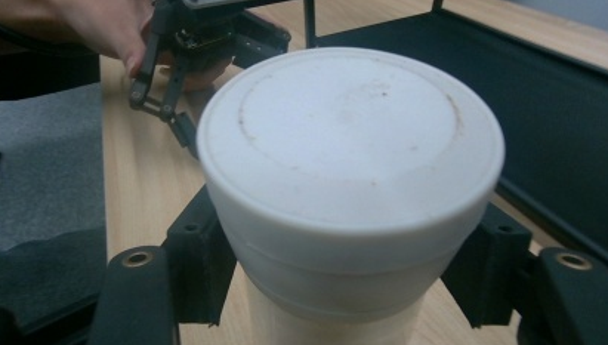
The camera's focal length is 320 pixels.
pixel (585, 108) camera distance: 280 mm
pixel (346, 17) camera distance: 447 mm
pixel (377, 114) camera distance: 63 mm
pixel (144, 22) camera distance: 268 mm
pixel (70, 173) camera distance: 1087 mm
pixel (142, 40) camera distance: 260 mm
